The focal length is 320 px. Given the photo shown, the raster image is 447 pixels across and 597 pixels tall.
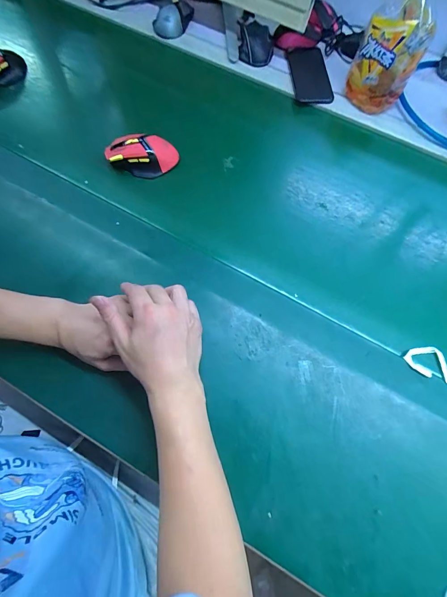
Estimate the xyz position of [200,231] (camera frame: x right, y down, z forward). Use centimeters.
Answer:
(-4.5, -12.9, 60.9)

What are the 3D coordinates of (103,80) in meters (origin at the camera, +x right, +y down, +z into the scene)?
(-0.286, -0.516, 0.751)

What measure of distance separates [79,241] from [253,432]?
0.482 m

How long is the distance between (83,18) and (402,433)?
1.090 metres

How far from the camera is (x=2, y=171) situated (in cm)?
58.1

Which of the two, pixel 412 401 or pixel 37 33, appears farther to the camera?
pixel 37 33

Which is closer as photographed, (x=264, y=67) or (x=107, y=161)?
(x=107, y=161)

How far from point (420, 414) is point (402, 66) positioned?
56.2 cm

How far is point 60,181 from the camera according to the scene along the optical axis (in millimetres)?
573

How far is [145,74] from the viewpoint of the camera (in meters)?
0.754

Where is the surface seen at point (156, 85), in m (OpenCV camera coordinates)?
(-0.162, -0.511, 0.761)

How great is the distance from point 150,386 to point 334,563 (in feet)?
0.953

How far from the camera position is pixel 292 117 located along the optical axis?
65.4 cm

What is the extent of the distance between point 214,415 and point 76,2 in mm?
1109

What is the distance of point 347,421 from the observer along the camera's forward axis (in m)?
0.415

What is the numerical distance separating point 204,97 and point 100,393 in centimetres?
68.9

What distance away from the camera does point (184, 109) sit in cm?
79.4

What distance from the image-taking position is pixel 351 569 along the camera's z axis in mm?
357

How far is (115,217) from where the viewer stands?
55.0 centimetres

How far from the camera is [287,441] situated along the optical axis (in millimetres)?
406

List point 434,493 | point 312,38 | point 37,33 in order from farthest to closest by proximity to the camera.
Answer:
1. point 37,33
2. point 312,38
3. point 434,493

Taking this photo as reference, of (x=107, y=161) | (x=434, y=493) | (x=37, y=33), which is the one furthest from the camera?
(x=37, y=33)

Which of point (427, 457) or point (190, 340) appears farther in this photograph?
point (427, 457)
